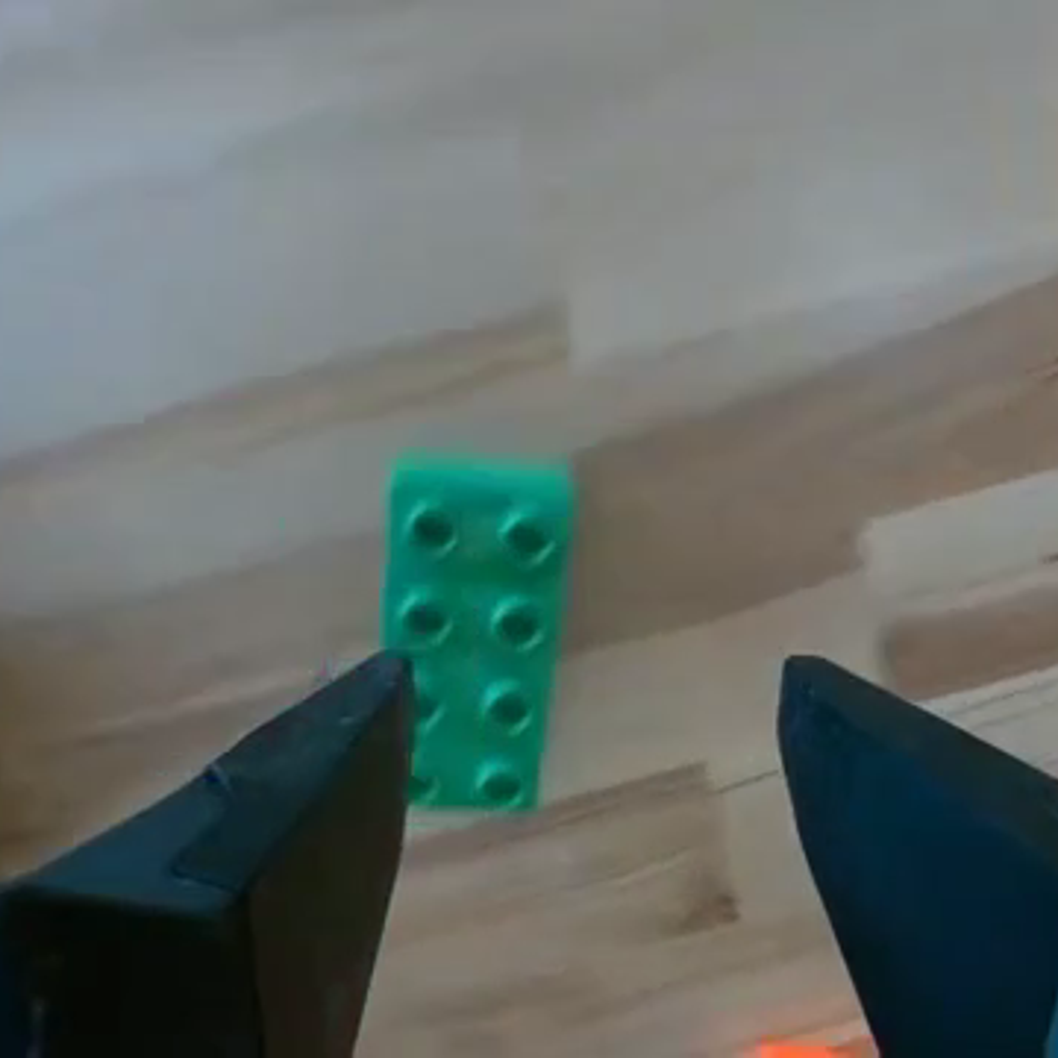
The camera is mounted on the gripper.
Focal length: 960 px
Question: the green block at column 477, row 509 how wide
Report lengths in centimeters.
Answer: 3.1

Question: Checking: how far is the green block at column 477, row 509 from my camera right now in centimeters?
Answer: 16.1

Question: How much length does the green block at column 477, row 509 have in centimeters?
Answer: 6.4

